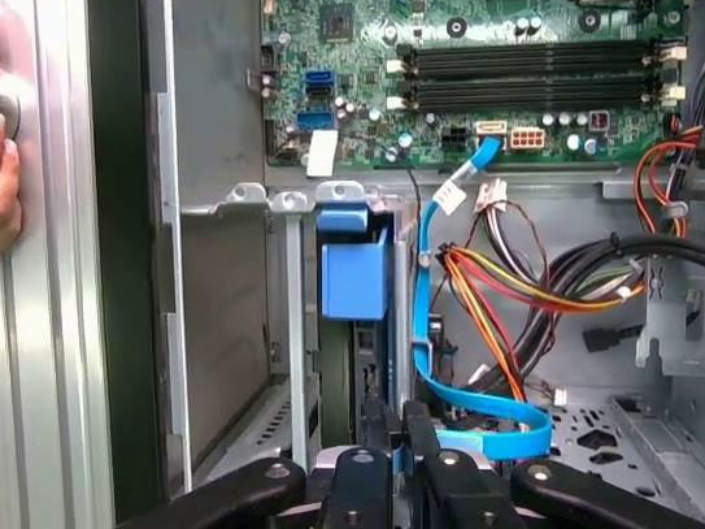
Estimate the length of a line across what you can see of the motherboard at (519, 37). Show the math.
Actual size ~ 24.1 cm
Opposite edges: (262, 37), (683, 37)
Size in the image = 683 - 262 = 421 px
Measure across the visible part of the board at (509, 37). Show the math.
Actual size ~ 24.0 cm
Opposite edges: (262, 37), (682, 37)
Size in the image = 682 - 262 = 420 px
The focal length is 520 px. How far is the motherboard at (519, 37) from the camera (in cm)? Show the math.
Distance = focal length * actual size / size in the image = 520 * 24.1 / 421 = 29.8 cm
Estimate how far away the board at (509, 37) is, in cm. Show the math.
Distance = focal length * actual size / size in the image = 520 * 24.0 / 420 = 29.7 cm
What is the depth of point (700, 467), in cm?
25.2
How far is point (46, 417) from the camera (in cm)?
38.8
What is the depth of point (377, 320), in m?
0.184
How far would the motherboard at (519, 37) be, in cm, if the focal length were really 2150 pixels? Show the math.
Distance = focal length * actual size / size in the image = 2150 * 24.1 / 421 = 123.1 cm
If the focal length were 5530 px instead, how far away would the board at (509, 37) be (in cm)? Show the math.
Distance = focal length * actual size / size in the image = 5530 * 24.0 / 420 = 316.0 cm
